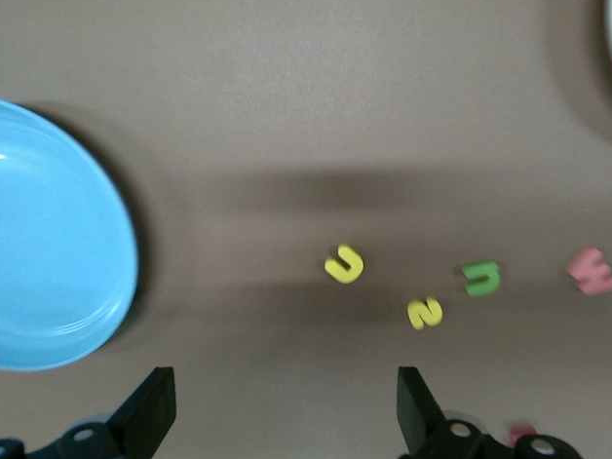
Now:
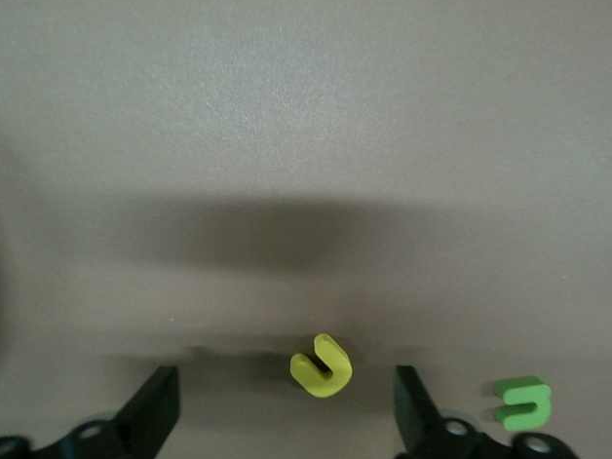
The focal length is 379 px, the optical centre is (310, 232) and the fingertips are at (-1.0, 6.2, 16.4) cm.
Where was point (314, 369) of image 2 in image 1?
[340, 265]
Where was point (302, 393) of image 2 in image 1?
[334, 282]
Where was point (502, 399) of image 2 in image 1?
[464, 274]
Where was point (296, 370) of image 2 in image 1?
[328, 267]
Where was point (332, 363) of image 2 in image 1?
[350, 261]
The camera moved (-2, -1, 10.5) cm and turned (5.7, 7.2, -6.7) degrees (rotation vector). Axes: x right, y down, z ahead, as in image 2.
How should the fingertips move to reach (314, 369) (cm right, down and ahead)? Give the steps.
In image 1: (340, 265)
Lens distortion: small
With the camera's turn undone = (340, 265) rotated by (-5.7, -7.2, 6.7) degrees = (286, 304)
Parallax in y = 304 - 369 = -65 px
Pixels from centre = 304 - 232 = 72 px
Depth = (focal length · move down - pixels from centre · move ahead) / parallax = (379 · (-1) - 72 · 10.5) / (-65) = (-379 - 756) / (-65) = -1135 / (-65) = 17.5 cm
Right of the camera = (x - centre x) · depth / focal length = (314 - 310) · 17.5 / 379 = 0.2 cm
Down from the camera = (y - centre y) · depth / focal length = (369 - 232) · 17.5 / 379 = 6.3 cm
From the fingertips = (right, down, depth) - fingertips = (0.2, 6.3, 17.5) - (-1.0, 6.2, 16.4) = (1.2, 0.1, 1.1) cm
Would the fingertips close on that exact spot? maybe
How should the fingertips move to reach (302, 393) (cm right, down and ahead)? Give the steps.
In image 1: (334, 282)
Lens distortion: small
With the camera's turn undone = (334, 282) rotated by (-5.7, -7.2, 6.7) degrees = (278, 321)
Parallax in y = 321 - 393 = -72 px
Pixels from centre = 321 - 232 = 89 px
Depth = (focal length · move down - pixels from centre · move ahead) / parallax = (379 · (-1) - 89 · 10.5) / (-72) = (-379 - 934.5) / (-72) = -1313.5 / (-72) = 18.2 cm
Right of the camera = (x - centre x) · depth / focal length = (302 - 310) · 18.2 / 379 = -0.4 cm
Down from the camera = (y - centre y) · depth / focal length = (393 - 232) · 18.2 / 379 = 7.7 cm
From the fingertips = (right, down, depth) - fingertips = (-0.4, 7.7, 18.2) - (-1.0, 6.2, 16.4) = (0.6, 1.5, 1.8) cm
Would the fingertips close on that exact spot? no
